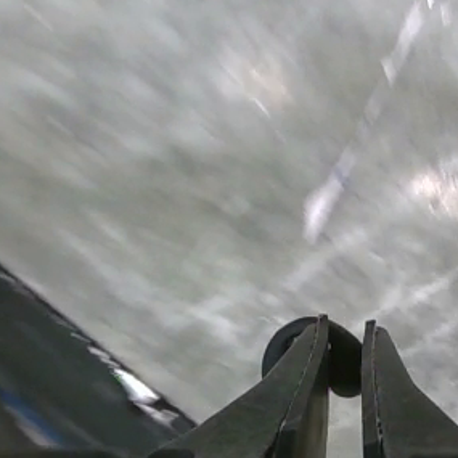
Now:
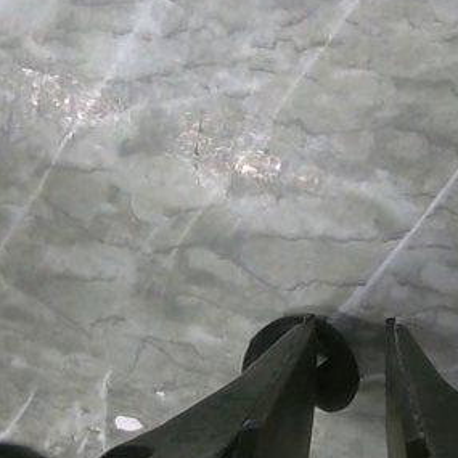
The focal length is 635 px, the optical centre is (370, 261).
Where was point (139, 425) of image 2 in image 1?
out of view
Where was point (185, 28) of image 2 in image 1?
out of view
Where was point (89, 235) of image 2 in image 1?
out of view
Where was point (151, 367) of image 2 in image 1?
out of view
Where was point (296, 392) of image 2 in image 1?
on the gripper
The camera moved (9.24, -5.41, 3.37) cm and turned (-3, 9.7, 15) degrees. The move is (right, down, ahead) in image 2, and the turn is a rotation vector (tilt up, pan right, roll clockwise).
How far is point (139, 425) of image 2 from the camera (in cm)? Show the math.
Same point in image 1: out of view, so can't triangulate
Estimated depth ≈ 17.5 cm
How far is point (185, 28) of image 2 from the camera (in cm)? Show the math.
Same point in image 1: out of view, so can't triangulate
Estimated depth ≈ 13.5 cm
